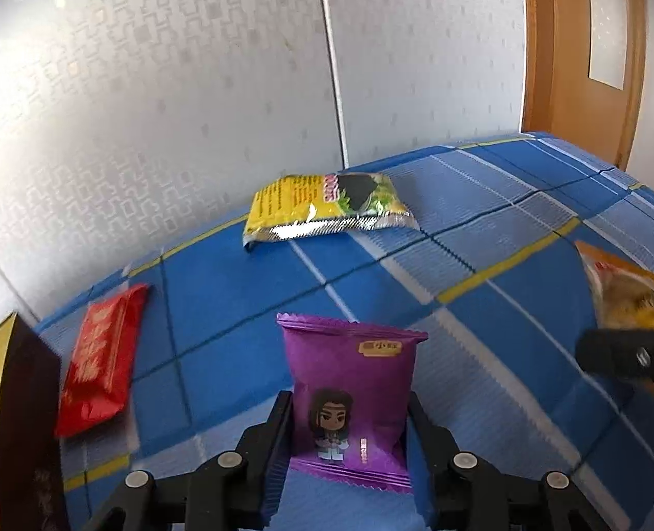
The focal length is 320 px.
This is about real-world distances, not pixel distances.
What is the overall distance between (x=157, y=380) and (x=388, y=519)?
0.445 feet

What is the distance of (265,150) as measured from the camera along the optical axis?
30.1 cm

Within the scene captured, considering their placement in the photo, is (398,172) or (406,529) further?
(398,172)

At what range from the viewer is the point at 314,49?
0.860ft

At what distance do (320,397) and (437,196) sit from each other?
0.675ft

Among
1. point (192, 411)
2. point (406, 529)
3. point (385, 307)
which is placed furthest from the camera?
point (385, 307)

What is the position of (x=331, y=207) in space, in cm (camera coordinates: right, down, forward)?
(0.3, -3.9, 21.0)

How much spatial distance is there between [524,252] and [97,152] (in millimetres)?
350

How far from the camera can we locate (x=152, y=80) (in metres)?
0.21

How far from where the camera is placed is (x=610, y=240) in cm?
18.2

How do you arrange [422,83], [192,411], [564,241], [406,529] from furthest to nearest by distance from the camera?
[422,83] → [564,241] → [192,411] → [406,529]

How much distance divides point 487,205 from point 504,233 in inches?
1.50

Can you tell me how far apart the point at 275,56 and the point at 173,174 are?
0.478ft

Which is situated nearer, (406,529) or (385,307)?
(406,529)

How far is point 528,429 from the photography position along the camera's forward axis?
3.89 inches

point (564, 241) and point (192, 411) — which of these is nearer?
point (192, 411)

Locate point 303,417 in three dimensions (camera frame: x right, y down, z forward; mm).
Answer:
(-8, 48, 91)

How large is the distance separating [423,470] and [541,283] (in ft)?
0.49

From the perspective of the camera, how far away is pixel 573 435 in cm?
9.0

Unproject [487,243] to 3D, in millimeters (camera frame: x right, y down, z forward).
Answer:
(107, -18, 194)

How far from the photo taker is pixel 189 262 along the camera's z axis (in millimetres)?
224

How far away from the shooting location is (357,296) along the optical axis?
173 mm

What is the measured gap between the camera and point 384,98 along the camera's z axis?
328 mm
